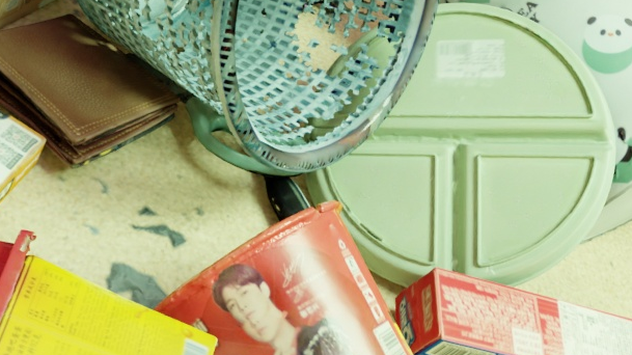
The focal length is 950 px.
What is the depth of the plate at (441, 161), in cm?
70.0
